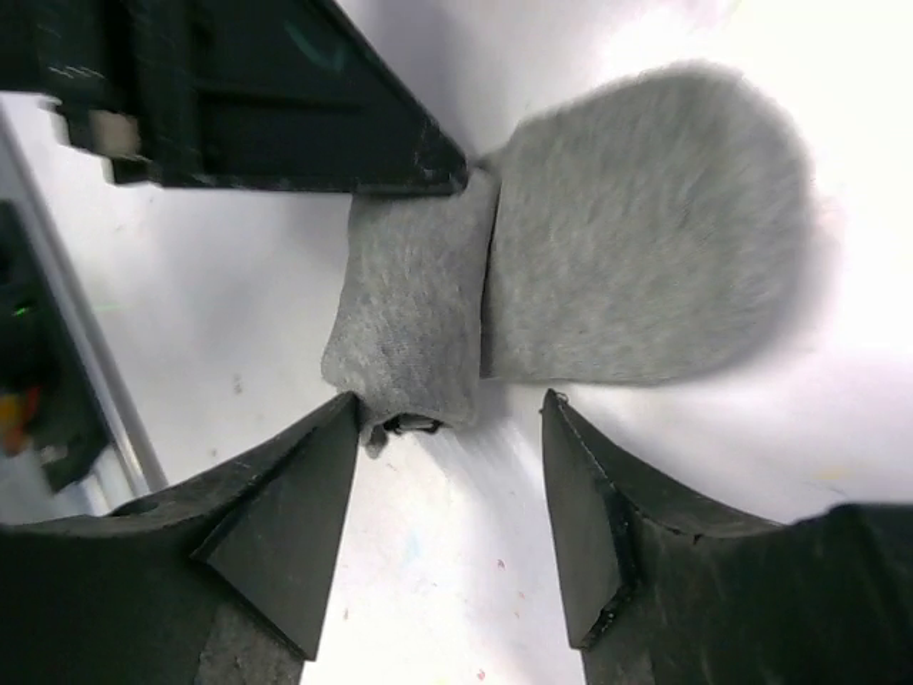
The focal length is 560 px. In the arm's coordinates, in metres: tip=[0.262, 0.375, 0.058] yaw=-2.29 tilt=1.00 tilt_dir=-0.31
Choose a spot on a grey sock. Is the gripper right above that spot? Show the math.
Grey sock: at (654, 206)
Going straight down, the gripper lands at: (523, 396)
Offset right in the image ~ 0.045 m
Offset up in the image ~ 0.055 m
Image right, in the arm's axes = (cos(yaw), sin(yaw)) = (cos(-2.29), sin(-2.29)) = (-0.659, -0.752)
Image up, in the arm's axes = (-sin(yaw), cos(yaw)) = (0.752, -0.659)
Move = offset right * image right + offset up * image up = 0.045 * (-0.659, -0.752) + 0.055 * (0.752, -0.659) = (0.012, -0.070) m
New position = tip + move = (0.262, 0.375) + (0.012, -0.070) = (0.274, 0.305) m
Length of the move = sqrt(0.012**2 + (-0.070)**2) = 0.071 m
Lined up (within 0.02 m)? 0.071 >= 0.02, so no
